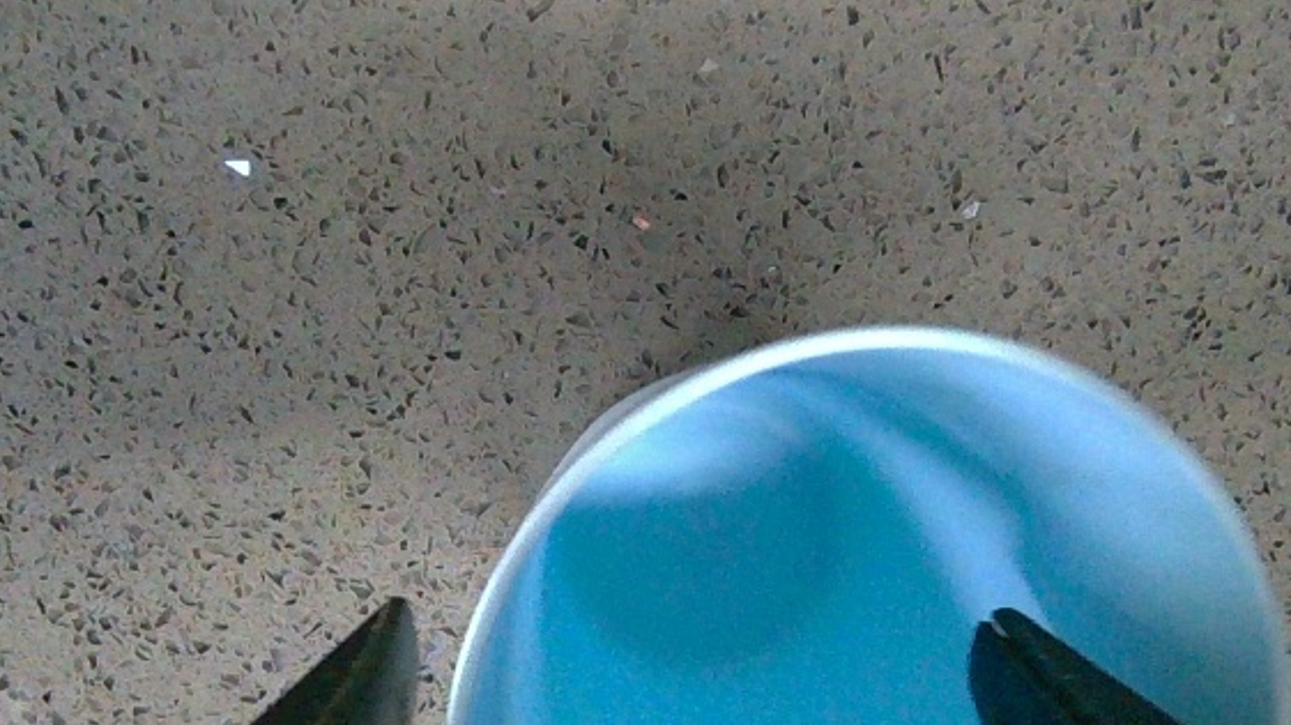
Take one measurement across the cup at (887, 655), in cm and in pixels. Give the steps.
Physical size ≈ 8.3 cm
Edges: (461, 655), (1285, 655)
Apparent size = 1285 - 461 = 824 px
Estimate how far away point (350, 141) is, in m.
0.151
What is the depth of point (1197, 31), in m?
0.159
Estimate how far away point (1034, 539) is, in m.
0.115
